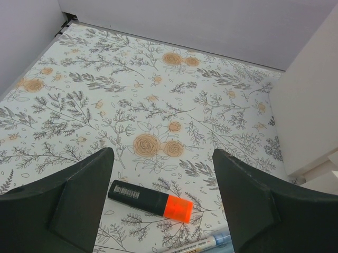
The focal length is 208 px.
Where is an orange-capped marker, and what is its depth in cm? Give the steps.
Position in the image: (150, 198)
Opposite edges: (147, 211), (153, 189)
Span in the image = √((153 − 147)² + (211 − 189)²) = 23 px
Real span ≈ 2.7 cm
Depth = focal length × real span ÷ span in the image = 208 × 2.7 ÷ 23 = 24.4 cm
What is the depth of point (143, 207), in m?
0.250
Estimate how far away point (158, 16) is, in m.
0.430
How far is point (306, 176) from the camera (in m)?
0.284
